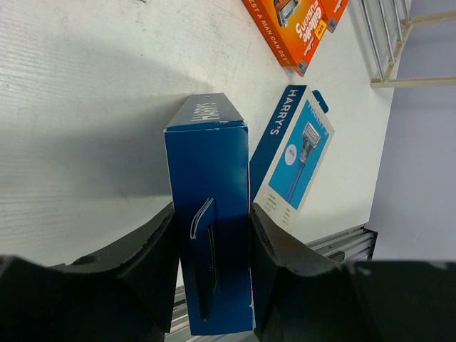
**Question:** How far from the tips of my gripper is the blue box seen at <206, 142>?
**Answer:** 1.8 in.

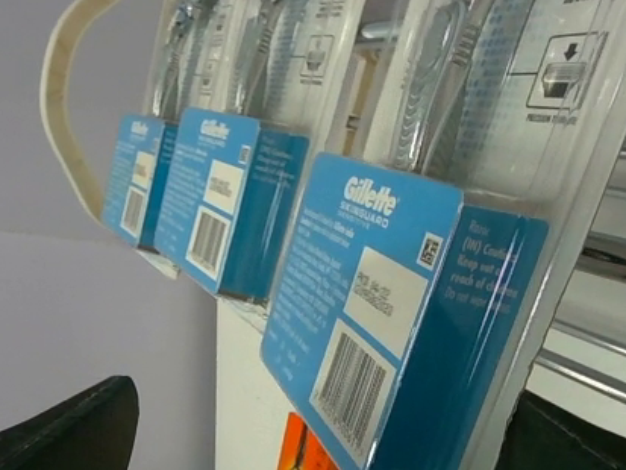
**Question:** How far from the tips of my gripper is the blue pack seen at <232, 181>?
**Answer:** 4.5 in.

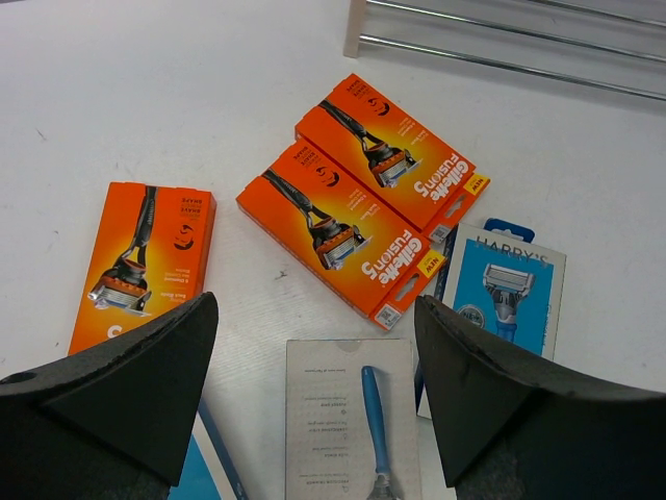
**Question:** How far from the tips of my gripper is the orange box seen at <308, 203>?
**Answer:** 10.6 in.

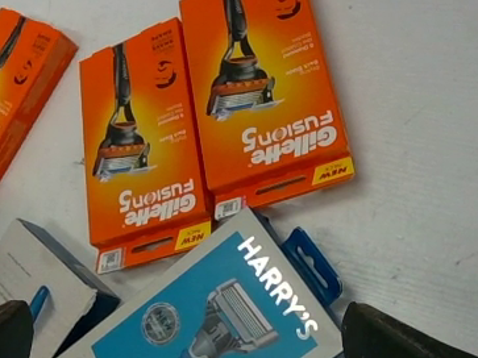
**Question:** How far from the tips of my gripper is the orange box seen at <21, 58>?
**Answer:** 16.6 in.

